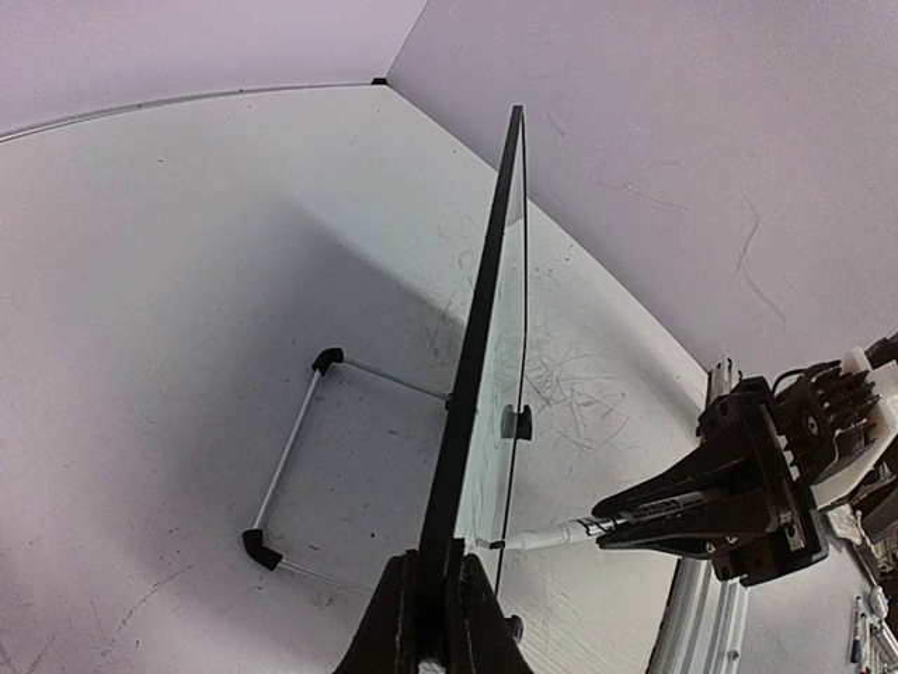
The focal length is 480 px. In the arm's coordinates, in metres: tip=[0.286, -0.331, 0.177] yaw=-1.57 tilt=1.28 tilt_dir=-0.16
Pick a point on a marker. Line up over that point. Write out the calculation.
Marker: pixel (591, 527)
Spot straight below the gripper: (280, 642)
Error right in the image: about 0.107 m
Error up in the image: about 0.047 m
Image right, in the arm's axes = (cos(yaw), sin(yaw)) = (cos(-1.57), sin(-1.57)) = (0.001, -1.000)
Image up, in the arm's axes = (-sin(yaw), cos(yaw)) = (1.000, 0.001)
Move = error right * image right + error up * image up = 0.107 * (0.001, -1.000) + 0.047 * (1.000, 0.001) = (0.047, -0.107) m
New position = tip + move = (0.286, -0.331) + (0.047, -0.107) = (0.333, -0.438) m
Distance to move = sqrt(0.047^2 + (-0.107)^2) = 0.117 m
Lined up before the move (within 0.02 m)? 0.117 >= 0.02, so no
